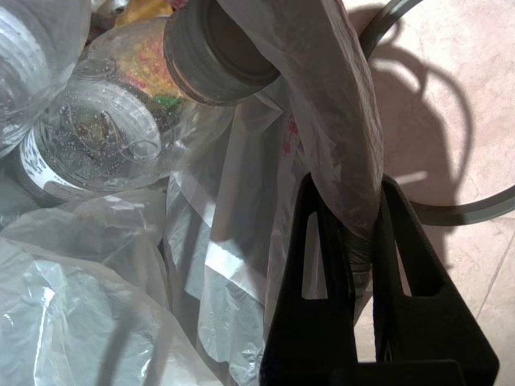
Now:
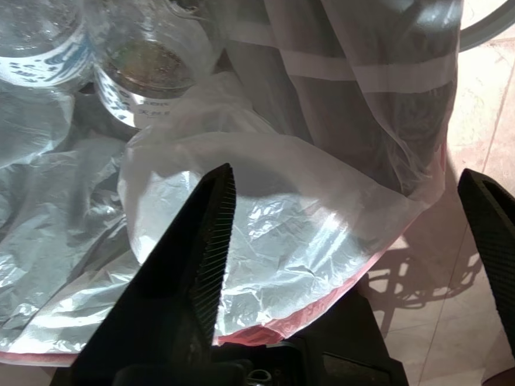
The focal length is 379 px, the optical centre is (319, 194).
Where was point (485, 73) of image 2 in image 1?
[483, 243]
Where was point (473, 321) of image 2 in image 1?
out of view
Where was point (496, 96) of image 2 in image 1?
[491, 263]
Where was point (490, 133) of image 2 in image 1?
[483, 294]
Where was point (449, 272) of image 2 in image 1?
out of view
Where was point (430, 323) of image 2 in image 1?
out of view
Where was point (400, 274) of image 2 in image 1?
out of view
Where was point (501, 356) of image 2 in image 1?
out of view
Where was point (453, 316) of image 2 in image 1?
out of view
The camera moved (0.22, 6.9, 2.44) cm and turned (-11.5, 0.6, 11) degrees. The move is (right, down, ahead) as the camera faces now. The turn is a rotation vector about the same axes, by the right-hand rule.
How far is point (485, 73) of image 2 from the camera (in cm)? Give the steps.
Match in image 1: (483, 243)
Lens distortion: small
With the camera's turn undone = (483, 243) rotated by (11.5, -0.6, -11) degrees = (478, 135)
Parallax in y = 135 − 73 = 62 px
Pixels from centre = 135 − 194 = -59 px
Depth = (focal length × move down − pixels from centre × move ahead) ÷ parallax = (379 × 6.9 − (-59) × 2.44) ÷ 62 = (2615.1 − (-143.96)) ÷ 62 = 2759.06 ÷ 62 = 44.5 cm
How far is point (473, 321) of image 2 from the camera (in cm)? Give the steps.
Match in image 1: out of view, so can't triangulate
Depth ≈ 85.5 cm
